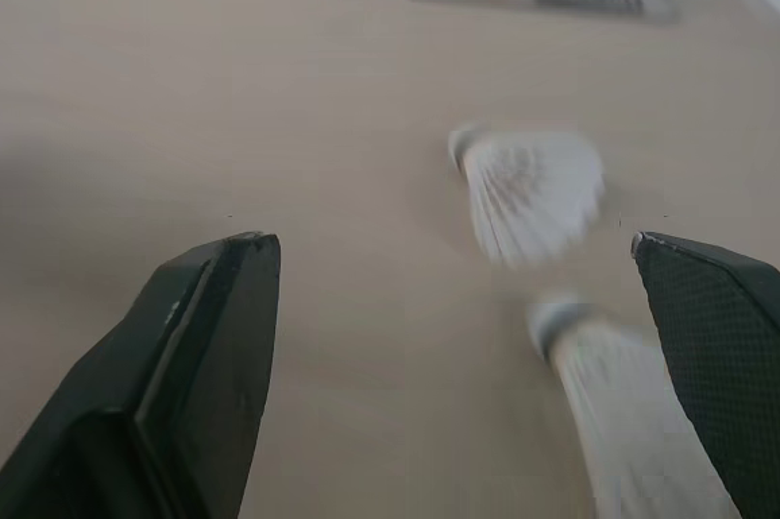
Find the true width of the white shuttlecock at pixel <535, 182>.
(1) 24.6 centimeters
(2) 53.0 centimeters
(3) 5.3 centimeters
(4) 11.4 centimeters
(3)
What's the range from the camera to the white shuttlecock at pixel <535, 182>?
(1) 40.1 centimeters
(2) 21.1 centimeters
(2)
